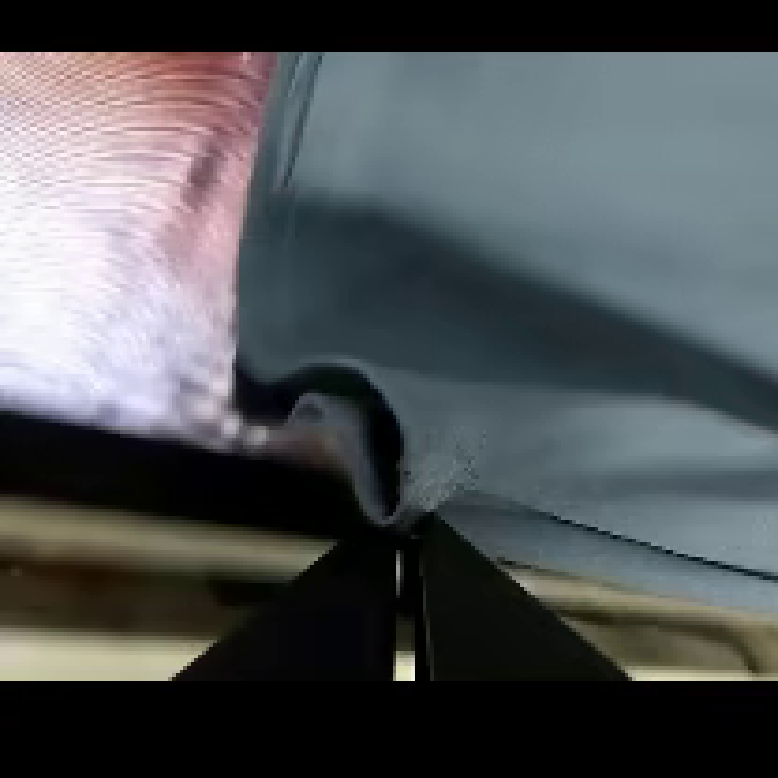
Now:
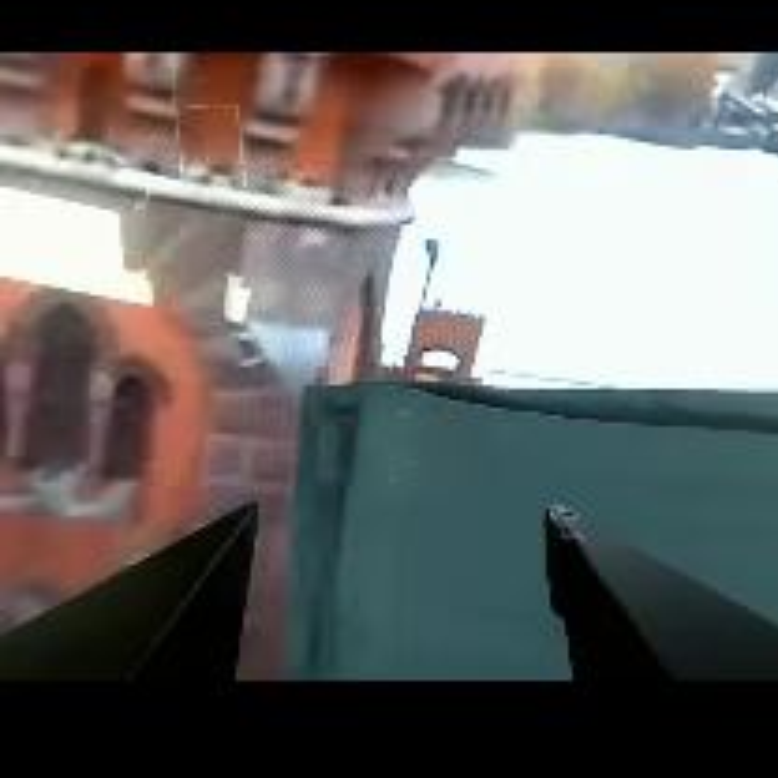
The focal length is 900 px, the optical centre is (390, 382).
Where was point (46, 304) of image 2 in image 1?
out of view
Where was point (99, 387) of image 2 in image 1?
out of view
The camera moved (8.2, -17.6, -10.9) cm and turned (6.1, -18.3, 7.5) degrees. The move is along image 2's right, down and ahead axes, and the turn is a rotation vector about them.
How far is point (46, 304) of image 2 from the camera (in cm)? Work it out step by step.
Match in image 1: out of view, so can't triangulate
Depth by eye: about 28.8 cm
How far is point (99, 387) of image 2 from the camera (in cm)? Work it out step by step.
Match in image 1: out of view, so can't triangulate
Depth by eye: about 30.0 cm
